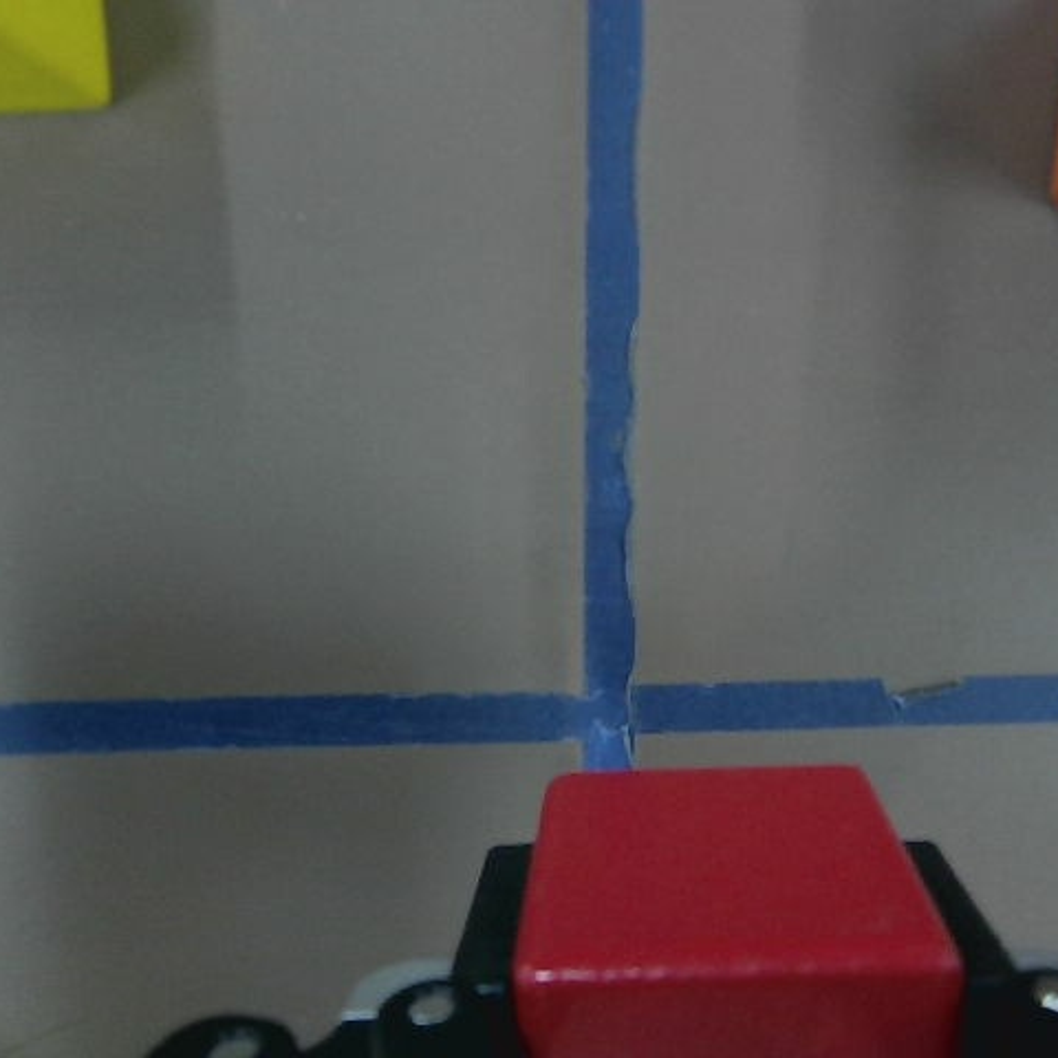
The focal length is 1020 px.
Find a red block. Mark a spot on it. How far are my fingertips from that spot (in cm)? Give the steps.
Where the fingertips would meet: at (709, 899), depth ≈ 16.0 cm
Red block: at (743, 913), depth ≈ 11.8 cm
Ahead = object depth - fingertip depth = 11.8 - 16.0 = -4.2 cm
Right of the fingertips ≈ 0.1 cm
Down from the fingertips ≈ -1.4 cm
Straight-line distance = √(ahead² + right² + down²) = √((-4.2)² + 0.1² + (-1.4)²) = 4.4 cm
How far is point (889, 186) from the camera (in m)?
0.19
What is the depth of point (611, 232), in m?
0.19
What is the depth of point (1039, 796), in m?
0.21
